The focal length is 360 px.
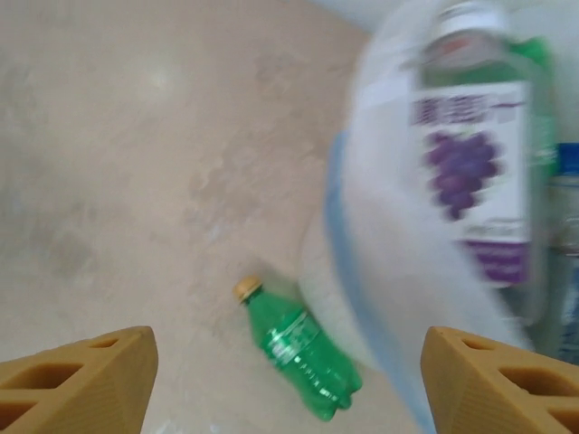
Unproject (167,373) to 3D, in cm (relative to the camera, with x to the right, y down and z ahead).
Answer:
(-12.4, 16.6, 36.9)

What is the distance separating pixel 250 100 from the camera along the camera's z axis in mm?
488

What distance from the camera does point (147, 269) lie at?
15.68 inches

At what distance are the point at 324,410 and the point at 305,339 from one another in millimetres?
69

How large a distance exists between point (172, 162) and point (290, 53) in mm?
241

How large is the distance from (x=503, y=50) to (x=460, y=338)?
0.160 m

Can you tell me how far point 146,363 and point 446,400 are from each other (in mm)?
73

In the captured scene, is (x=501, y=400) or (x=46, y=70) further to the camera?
(x=46, y=70)

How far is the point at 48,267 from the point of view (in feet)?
1.257

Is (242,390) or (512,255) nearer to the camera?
(512,255)

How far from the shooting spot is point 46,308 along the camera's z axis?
1.215 ft

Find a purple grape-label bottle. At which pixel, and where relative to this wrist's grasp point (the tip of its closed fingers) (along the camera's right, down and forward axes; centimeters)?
(466, 154), offset (8.4, -6.3, 7.5)

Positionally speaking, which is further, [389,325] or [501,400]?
[389,325]

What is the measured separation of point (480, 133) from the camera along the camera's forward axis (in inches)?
6.59

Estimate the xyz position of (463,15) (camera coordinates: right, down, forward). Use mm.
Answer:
(93, -104, 185)

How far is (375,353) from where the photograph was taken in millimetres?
184

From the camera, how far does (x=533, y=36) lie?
0.785ft

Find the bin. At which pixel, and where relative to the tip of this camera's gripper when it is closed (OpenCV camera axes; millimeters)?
(389, 235), offset (37, -26, 37)

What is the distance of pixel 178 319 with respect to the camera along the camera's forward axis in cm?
38.7
